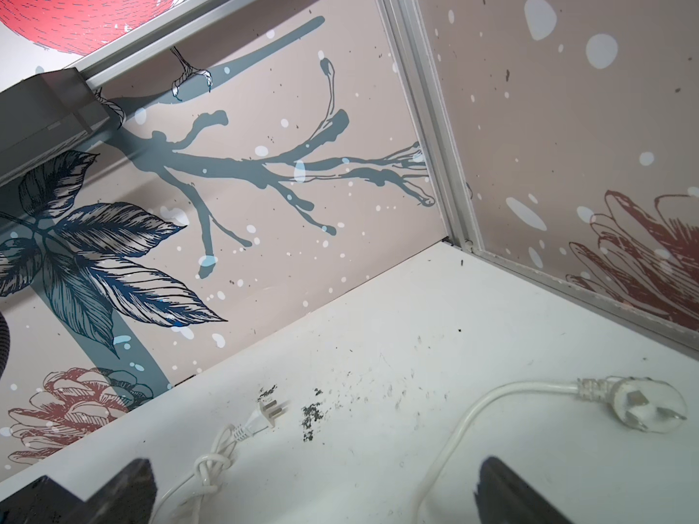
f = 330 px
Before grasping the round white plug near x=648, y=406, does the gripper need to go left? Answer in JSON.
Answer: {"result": false}
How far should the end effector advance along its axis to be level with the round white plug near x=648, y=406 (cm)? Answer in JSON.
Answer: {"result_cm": 8.6}
